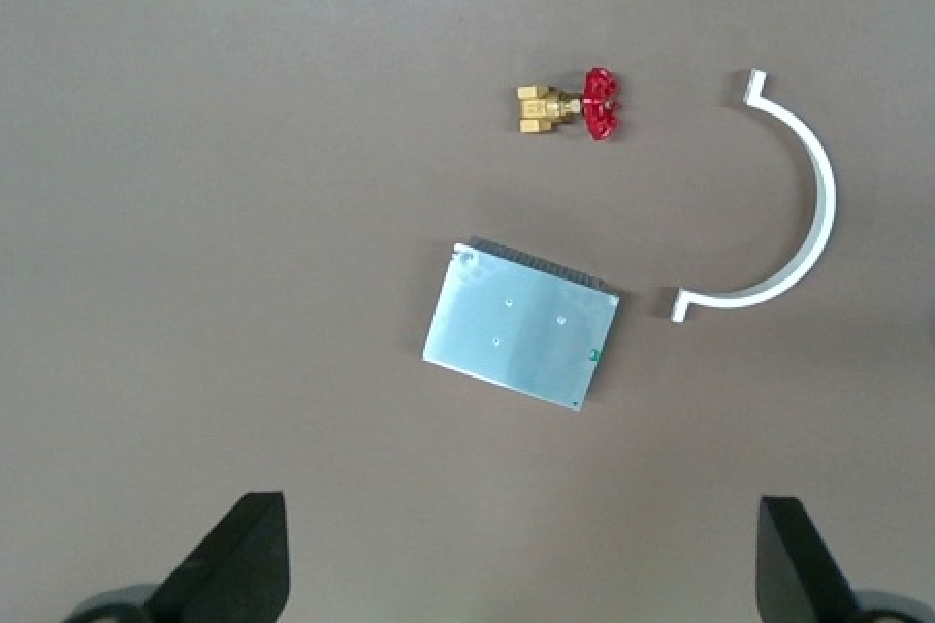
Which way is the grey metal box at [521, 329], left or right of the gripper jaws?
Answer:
left
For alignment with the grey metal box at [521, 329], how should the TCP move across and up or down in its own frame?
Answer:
left by 29 mm / down by 46 mm
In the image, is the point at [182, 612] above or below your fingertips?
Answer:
below
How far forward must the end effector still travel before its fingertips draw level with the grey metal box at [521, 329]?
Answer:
approximately 442 mm
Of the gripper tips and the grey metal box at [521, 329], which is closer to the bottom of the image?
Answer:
the gripper tips
